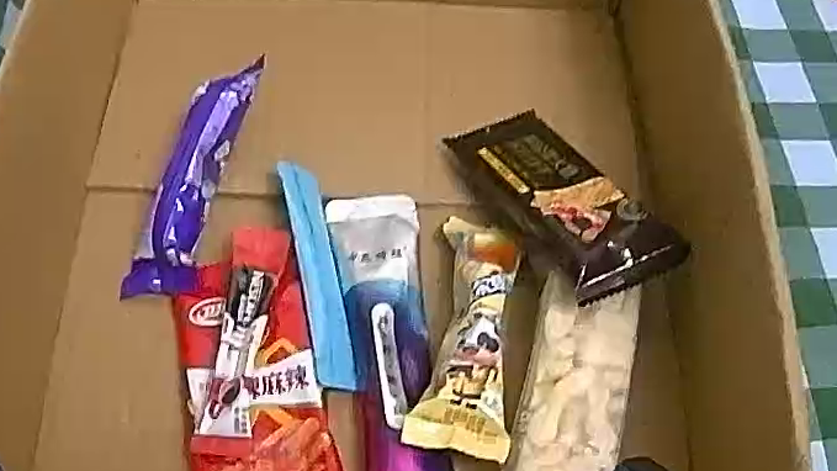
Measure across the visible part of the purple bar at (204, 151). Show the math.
True size ≈ 10.6 cm
Opposite edges: (153, 296), (232, 74)
Apparent size = √((232 - 153)² + (296 - 74)²) = 236 px
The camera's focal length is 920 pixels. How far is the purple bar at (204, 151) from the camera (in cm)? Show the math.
Depth = focal length · true size / apparent size = 920 · 10.6 / 236 = 41.3 cm
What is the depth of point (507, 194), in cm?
38.3
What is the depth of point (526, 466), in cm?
31.9
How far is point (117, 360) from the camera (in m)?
0.382
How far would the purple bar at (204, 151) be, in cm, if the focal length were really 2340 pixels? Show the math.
Depth = focal length · true size / apparent size = 2340 · 10.6 / 236 = 105.1 cm
